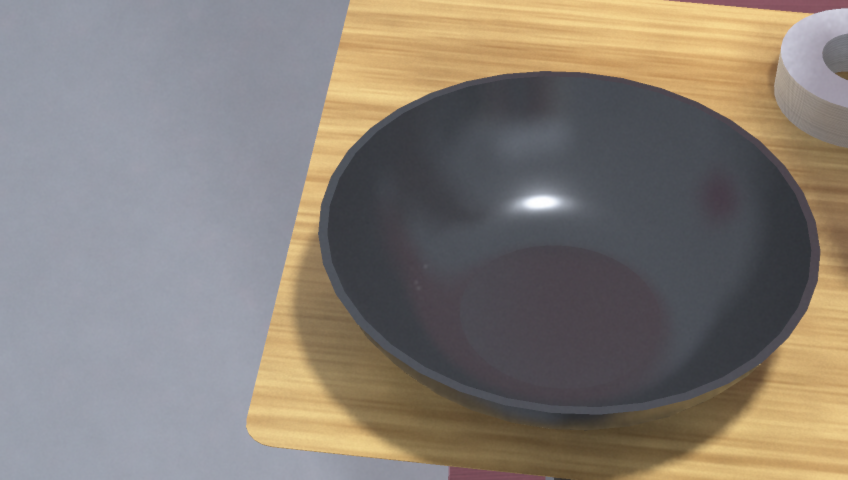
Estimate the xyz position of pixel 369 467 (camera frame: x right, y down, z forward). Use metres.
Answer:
(-0.047, 0.197, 1.769)

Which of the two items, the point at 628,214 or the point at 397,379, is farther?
the point at 628,214

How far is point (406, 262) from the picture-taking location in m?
0.707

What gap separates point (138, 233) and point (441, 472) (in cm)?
41.4

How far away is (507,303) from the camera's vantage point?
705 millimetres

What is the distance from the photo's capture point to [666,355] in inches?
27.10

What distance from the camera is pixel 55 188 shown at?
6.634 ft

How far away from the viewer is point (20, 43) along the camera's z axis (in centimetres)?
218.9

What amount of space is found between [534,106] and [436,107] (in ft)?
0.122

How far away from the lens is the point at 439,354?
26.90 inches

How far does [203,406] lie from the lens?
5.960 ft

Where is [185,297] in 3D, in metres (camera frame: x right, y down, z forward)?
(-0.223, 0.054, 1.915)

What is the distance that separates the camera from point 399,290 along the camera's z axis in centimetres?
69.7

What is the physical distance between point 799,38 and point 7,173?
136.4 cm

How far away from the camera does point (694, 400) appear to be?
625mm

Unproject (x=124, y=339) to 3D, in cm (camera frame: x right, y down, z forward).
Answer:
(-27.4, 9.1, 187.4)

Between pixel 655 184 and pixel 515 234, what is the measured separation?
0.053 meters

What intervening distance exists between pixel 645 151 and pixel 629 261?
0.041 meters

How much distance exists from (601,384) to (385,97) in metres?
0.170
